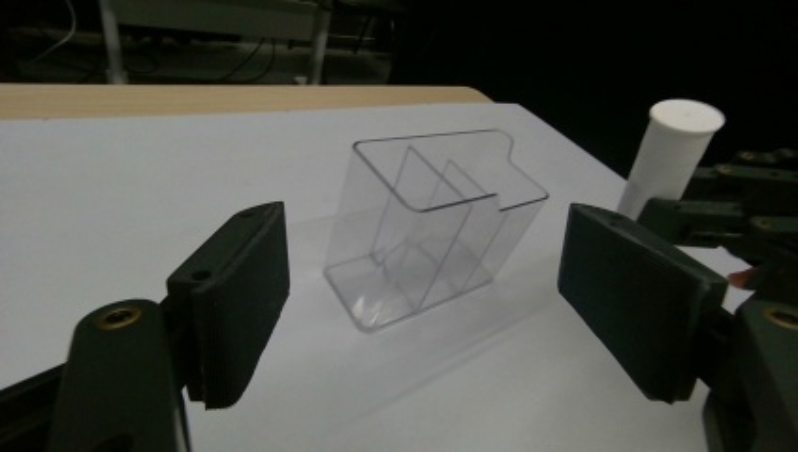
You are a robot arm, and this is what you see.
The real-world width of the organizer is close to 14.6 cm.
Between the organizer and the white cylinder, the nearer to the camera turns out to be the white cylinder.
Measured point to point, the white cylinder located at (x=686, y=121) and the organizer located at (x=386, y=272) are 15.5 cm apart.
